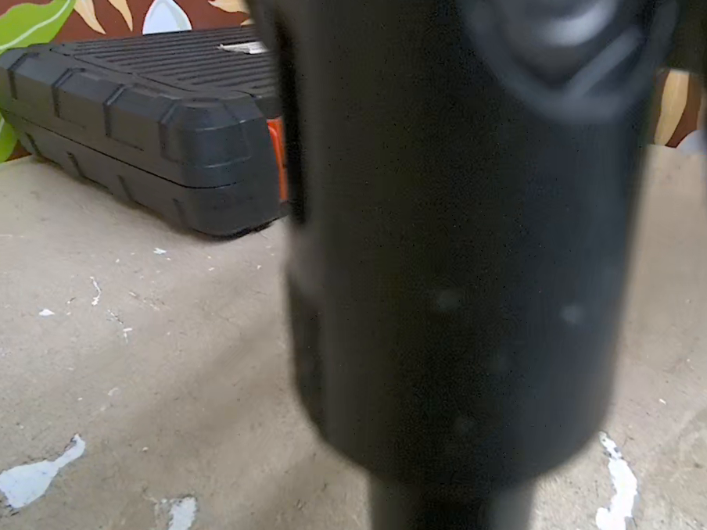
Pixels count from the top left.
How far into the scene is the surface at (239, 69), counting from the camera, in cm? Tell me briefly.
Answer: 41.5 centimetres or so.
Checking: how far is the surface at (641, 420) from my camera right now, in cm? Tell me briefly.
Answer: Approximately 20.4 centimetres.
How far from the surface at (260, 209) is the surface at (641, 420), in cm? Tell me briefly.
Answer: roughly 25.4 centimetres
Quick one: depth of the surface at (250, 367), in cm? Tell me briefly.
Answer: Maybe 25.2 centimetres.
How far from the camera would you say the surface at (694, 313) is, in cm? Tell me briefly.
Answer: Approximately 26.6 centimetres.
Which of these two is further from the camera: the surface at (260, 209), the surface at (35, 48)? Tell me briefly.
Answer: Looks like the surface at (35, 48).
